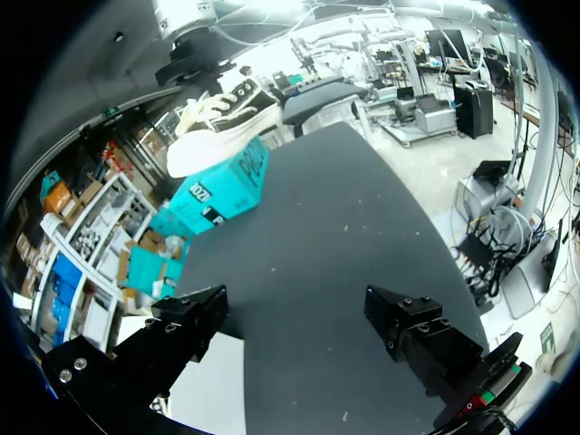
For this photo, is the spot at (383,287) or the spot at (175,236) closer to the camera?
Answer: the spot at (383,287)
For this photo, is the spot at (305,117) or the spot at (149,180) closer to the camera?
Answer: the spot at (305,117)
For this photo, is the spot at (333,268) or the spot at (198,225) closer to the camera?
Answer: the spot at (333,268)
